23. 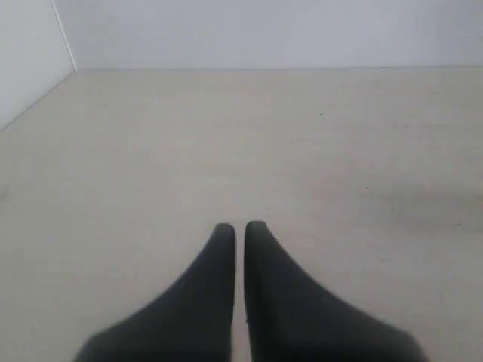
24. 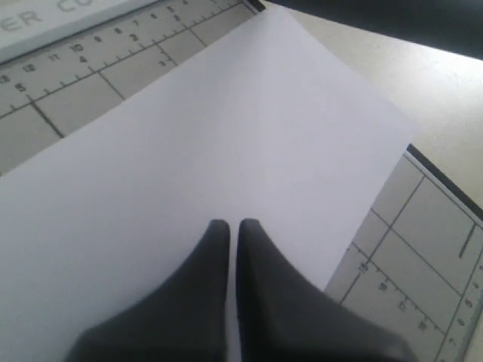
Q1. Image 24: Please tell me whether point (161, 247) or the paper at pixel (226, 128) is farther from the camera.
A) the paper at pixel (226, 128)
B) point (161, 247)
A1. A

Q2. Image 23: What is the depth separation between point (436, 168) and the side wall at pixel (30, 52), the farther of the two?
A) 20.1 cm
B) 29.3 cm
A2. A

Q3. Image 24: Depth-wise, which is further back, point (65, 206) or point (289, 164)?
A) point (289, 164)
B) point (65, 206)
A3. A

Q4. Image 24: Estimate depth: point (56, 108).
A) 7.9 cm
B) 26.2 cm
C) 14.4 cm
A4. C

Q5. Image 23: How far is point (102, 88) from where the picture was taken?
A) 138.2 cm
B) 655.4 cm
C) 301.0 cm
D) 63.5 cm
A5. D

